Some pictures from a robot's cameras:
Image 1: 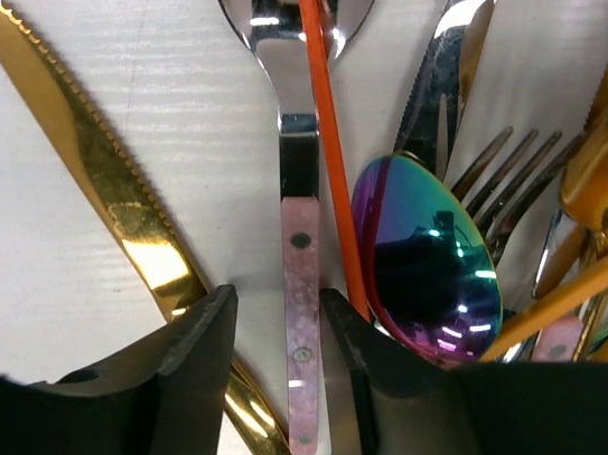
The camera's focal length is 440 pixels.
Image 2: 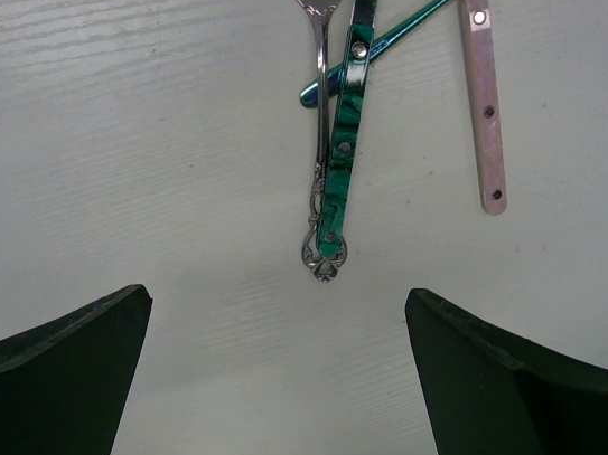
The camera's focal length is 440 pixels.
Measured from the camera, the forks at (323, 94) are 22.1 cm away.
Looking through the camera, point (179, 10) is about 20.6 cm away.
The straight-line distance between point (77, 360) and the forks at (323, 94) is 16.8 cm.
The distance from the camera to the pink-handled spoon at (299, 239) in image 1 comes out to 13.2 cm.
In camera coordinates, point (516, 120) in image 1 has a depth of 12.6 cm.
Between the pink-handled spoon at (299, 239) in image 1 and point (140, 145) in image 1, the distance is 5.4 cm.
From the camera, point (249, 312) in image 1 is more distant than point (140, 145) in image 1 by 2.5 cm.
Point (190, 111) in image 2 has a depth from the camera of 21.6 cm.
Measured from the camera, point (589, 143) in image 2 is 25.4 cm away.
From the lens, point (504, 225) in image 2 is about 25.8 cm away.
